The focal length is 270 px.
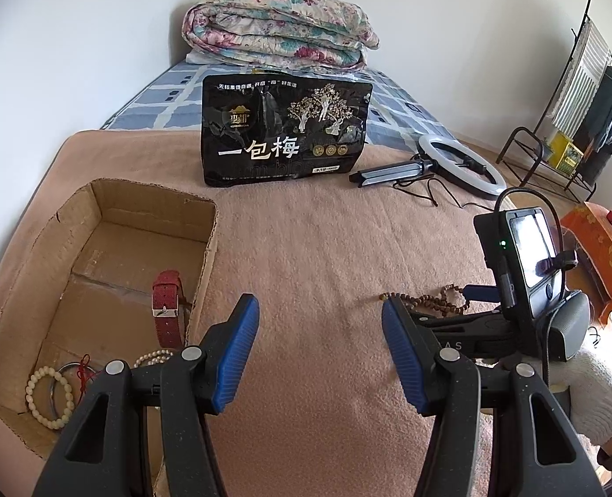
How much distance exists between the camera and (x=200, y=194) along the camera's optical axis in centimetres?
33.7

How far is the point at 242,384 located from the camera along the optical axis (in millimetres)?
203

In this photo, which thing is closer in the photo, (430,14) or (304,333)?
(304,333)

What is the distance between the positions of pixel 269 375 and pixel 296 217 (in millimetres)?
197

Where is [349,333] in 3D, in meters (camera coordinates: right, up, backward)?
(0.041, -0.082, -0.253)

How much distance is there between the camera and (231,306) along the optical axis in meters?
0.247

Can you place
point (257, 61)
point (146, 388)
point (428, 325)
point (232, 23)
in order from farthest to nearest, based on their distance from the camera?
point (257, 61) > point (232, 23) > point (428, 325) > point (146, 388)

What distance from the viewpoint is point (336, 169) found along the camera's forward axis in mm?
411

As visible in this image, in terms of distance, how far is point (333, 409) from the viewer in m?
0.201

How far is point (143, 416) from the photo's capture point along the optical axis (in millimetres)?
65

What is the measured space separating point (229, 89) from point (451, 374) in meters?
0.328

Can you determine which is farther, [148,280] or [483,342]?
[148,280]

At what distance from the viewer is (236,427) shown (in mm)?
177

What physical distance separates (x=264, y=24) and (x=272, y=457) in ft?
3.645

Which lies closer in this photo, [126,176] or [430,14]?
[126,176]

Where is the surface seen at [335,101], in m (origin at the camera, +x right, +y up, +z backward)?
(0.038, 0.198, -0.330)

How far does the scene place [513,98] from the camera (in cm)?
138.2

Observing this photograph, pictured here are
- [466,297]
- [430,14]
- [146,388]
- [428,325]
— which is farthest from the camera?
[430,14]

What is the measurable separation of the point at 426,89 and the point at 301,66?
3.297ft

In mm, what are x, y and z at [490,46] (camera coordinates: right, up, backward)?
(1209, 1321, -1106)

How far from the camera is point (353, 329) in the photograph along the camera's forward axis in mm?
255

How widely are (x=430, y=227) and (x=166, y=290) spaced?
1.181 feet

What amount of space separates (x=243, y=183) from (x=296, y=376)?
0.852ft
